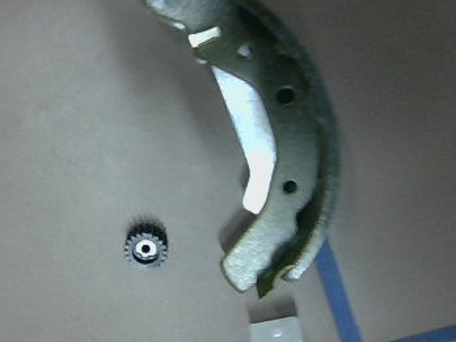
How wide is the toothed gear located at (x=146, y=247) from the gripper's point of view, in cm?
About 2.1 centimeters across.
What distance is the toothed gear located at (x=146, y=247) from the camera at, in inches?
Depth: 12.1 inches.
